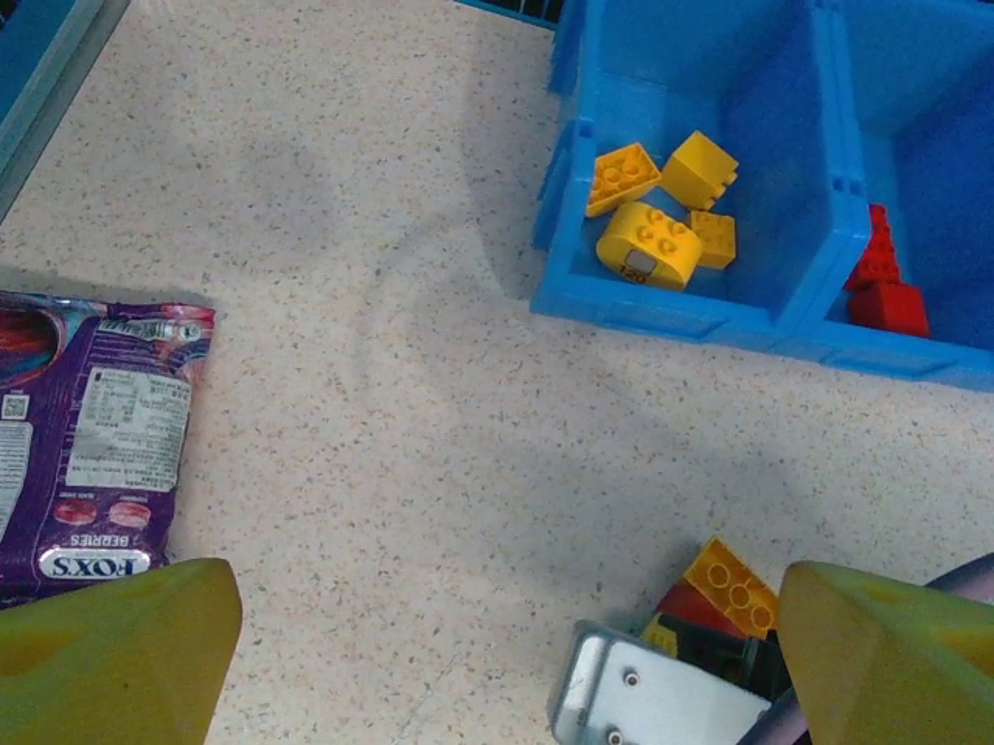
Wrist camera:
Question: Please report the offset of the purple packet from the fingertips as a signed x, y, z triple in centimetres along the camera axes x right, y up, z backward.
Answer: -20.2, 3.0, -20.9

